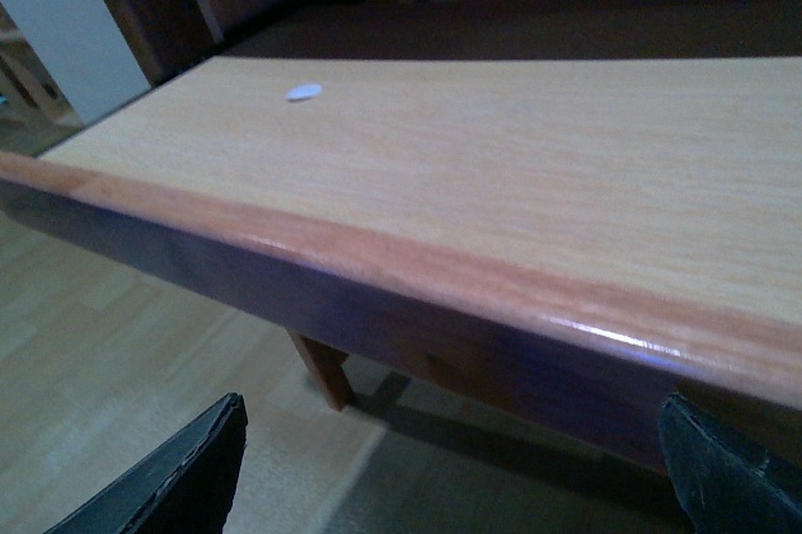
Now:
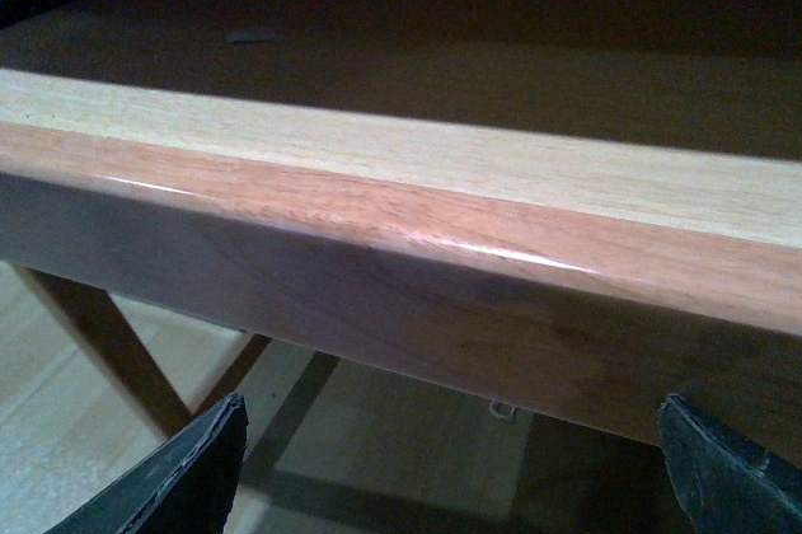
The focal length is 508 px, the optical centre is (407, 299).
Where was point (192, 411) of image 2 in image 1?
[330, 351]
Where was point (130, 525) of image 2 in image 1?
on the gripper
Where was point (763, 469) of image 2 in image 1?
on the gripper
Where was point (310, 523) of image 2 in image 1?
[423, 448]
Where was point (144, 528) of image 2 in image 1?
on the gripper
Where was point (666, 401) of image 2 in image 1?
on the gripper
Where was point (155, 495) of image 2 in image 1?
on the gripper
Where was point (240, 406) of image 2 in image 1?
on the gripper
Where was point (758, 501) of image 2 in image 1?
on the gripper
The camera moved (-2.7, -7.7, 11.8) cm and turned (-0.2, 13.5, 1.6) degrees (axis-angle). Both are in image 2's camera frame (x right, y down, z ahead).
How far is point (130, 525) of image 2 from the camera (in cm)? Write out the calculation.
Same point in image 1: it moves with the camera, so can't triangulate
Depth: about 6.6 cm
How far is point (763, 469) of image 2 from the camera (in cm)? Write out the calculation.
Same point in image 1: it moves with the camera, so can't triangulate
Depth: about 7.6 cm
